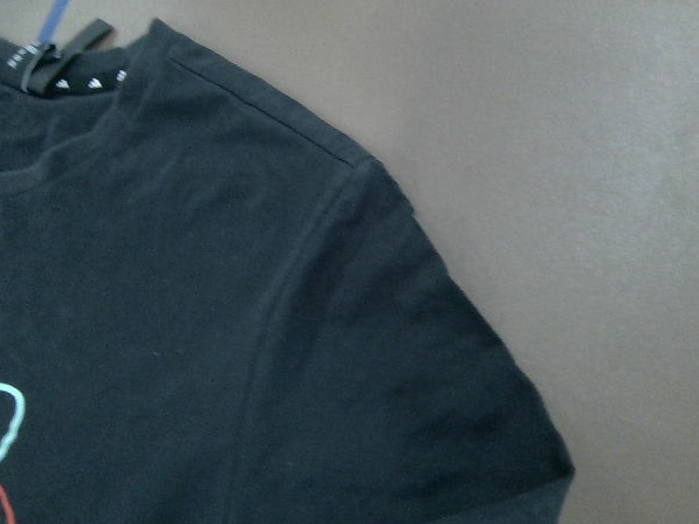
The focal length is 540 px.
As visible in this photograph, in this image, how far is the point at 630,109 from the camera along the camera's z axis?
0.24 meters

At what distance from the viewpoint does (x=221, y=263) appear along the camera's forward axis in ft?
0.89

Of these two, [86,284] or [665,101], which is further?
[86,284]

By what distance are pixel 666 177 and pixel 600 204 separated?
0.095ft

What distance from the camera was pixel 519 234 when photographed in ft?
0.79

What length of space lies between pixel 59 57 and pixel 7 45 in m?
0.05

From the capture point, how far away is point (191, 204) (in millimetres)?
282

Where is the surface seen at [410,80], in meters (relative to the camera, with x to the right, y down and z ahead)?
(0.031, -0.092, 0.274)

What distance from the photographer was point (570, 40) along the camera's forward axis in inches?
10.11

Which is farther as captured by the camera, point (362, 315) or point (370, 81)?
point (370, 81)

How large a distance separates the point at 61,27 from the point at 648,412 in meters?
0.40

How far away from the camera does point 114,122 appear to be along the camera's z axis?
30.7 cm

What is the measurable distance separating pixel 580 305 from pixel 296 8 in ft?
0.71

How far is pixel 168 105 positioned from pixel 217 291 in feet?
0.37

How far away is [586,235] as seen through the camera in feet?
0.77

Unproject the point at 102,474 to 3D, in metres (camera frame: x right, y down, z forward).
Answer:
(-0.118, 0.102, 0.258)

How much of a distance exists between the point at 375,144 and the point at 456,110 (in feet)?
0.14

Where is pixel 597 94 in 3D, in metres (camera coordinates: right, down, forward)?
(0.113, -0.076, 0.247)

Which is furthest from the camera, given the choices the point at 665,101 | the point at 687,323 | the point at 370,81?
the point at 370,81

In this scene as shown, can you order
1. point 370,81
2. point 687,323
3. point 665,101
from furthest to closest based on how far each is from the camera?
point 370,81
point 665,101
point 687,323

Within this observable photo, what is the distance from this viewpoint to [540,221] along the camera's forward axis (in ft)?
0.79

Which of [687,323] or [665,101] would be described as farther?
[665,101]

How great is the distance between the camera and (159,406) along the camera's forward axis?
0.26m
